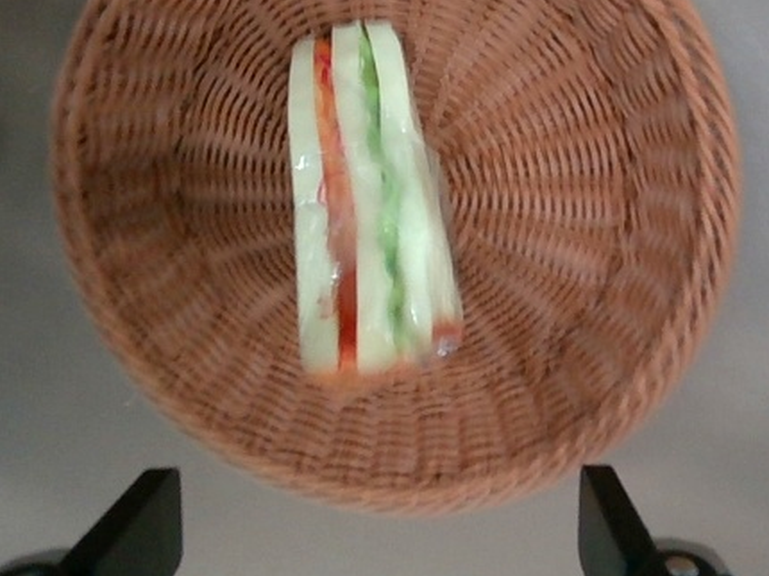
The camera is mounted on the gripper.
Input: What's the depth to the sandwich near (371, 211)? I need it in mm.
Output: 261 millimeters
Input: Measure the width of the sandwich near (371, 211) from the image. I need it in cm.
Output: 5.6 centimeters
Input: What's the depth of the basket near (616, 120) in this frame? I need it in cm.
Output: 31.6 centimeters
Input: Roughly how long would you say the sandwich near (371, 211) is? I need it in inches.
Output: 5.7 inches
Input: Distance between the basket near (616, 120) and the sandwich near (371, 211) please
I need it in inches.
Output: 4.9 inches
